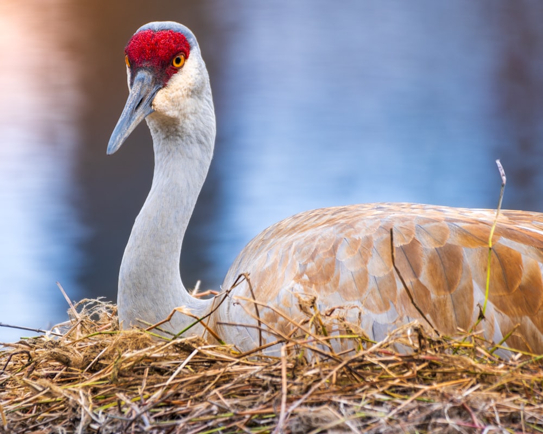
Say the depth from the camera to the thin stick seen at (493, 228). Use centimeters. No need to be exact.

Its depth is about 90 cm.

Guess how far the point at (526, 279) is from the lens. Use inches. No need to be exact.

Its depth is about 36 in.

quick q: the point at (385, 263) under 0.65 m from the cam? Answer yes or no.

no

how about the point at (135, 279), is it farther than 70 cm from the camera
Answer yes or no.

yes

